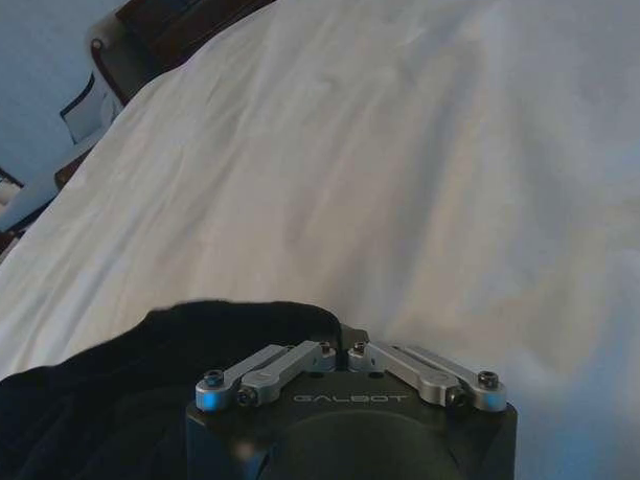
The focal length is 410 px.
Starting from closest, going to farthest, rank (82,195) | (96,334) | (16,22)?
1. (96,334)
2. (82,195)
3. (16,22)

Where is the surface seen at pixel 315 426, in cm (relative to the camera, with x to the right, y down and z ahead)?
(-0.1, 4.7, 10.3)

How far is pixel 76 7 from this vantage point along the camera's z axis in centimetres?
281.0

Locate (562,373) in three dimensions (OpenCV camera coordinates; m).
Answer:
(0.095, 0.053, 0.160)

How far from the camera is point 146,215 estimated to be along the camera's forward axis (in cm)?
49.4

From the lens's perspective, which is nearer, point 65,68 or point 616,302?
point 616,302

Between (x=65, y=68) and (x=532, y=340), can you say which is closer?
(x=532, y=340)

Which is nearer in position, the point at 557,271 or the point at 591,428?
the point at 591,428

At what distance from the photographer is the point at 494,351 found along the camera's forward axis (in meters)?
0.182

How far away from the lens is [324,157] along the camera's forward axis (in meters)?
0.352

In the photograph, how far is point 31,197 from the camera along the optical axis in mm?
3028

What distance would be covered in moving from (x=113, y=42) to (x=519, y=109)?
2.755m

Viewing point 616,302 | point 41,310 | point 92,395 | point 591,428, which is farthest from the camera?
point 41,310

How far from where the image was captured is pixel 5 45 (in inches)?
116.48

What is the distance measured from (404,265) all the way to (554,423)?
0.110 meters

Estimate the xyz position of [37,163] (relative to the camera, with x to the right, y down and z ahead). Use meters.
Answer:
(-2.530, -0.684, 3.612)

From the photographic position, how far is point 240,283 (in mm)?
305

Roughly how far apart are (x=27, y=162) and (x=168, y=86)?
11.097ft

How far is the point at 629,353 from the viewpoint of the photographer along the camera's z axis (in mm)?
152

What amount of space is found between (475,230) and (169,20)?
2780mm

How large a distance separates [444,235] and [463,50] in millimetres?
194

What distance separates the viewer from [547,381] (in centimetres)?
16.2

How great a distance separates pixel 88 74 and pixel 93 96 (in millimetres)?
182
